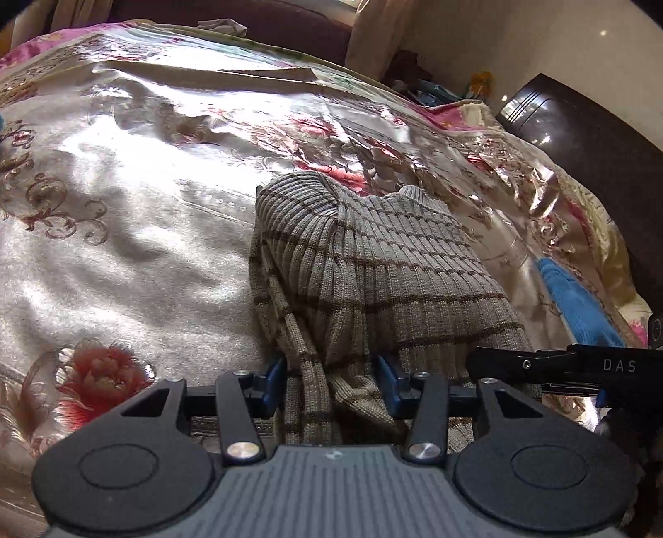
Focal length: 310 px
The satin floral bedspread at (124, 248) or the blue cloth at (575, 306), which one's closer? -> the satin floral bedspread
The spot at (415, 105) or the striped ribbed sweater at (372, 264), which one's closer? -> the striped ribbed sweater at (372, 264)
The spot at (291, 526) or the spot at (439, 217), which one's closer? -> the spot at (291, 526)
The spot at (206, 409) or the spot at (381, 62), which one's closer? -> the spot at (206, 409)
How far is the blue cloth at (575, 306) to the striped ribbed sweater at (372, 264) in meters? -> 0.423 m
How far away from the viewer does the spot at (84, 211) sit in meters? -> 0.156 m
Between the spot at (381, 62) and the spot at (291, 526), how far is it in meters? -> 2.111 m
